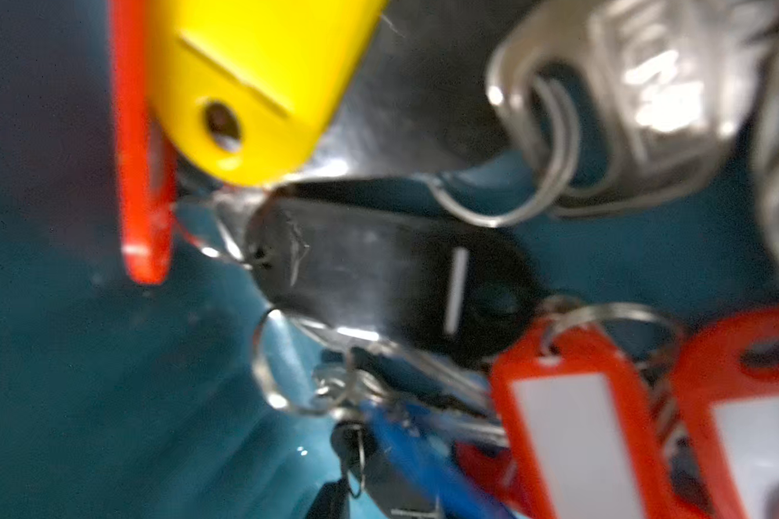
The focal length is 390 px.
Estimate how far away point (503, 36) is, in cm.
4.3
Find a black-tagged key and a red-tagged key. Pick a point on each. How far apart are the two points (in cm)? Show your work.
Black-tagged key: at (421, 283), depth ~ 6.3 cm
Red-tagged key: at (758, 372), depth ~ 5.2 cm
Offset across the image ~ 4.6 cm
Depth offset = 6.3 - 5.2 = 1.1 cm
Total distance = sqrt(offset across the image**2 + depth offset**2) = sqrt(4.6**2 + 1.1**2) = 4.7 cm
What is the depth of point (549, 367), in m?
0.06
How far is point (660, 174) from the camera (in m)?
0.04
